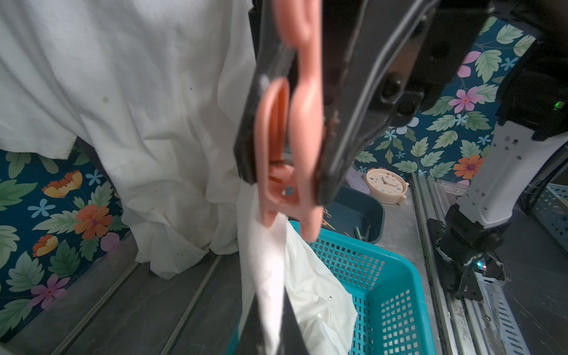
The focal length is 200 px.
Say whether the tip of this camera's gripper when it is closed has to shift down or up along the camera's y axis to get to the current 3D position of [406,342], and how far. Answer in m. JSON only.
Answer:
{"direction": "down", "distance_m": 0.184}

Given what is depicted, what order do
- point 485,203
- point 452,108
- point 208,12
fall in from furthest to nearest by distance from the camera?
point 452,108, point 485,203, point 208,12

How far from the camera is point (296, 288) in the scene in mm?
393

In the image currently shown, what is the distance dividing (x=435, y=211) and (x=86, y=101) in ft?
2.762

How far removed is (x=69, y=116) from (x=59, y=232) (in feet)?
0.858

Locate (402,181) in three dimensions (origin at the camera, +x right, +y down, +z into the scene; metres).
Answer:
(0.424, 0.008, 0.654)

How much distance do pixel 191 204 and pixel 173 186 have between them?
5.0cm

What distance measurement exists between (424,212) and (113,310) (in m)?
0.817

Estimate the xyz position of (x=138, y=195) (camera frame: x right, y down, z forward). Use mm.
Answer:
(-204, 24, 297)

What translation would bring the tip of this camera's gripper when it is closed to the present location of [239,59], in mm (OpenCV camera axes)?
(-39, -175, 127)

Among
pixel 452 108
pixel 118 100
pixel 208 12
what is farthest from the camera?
pixel 452 108

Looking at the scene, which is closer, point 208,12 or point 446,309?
point 208,12

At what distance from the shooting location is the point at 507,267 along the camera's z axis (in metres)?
0.476

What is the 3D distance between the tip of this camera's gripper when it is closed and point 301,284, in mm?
341

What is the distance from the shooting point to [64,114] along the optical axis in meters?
0.263

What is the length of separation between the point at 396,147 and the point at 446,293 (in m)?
0.454

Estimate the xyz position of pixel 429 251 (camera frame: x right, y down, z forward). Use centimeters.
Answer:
(39.6, 17.4, 50.3)

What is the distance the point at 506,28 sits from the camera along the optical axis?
1.592 ft

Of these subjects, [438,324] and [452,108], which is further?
[452,108]

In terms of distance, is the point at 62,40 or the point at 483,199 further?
the point at 483,199

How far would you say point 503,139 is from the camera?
301 millimetres

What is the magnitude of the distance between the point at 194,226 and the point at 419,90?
1.234 feet

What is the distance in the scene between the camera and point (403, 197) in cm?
61.1

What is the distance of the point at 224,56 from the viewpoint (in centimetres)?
22.6

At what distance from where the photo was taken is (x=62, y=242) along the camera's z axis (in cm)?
39.5

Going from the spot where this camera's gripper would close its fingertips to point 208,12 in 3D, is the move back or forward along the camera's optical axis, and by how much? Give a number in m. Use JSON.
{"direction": "forward", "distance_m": 0.109}

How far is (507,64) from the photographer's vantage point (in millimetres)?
517
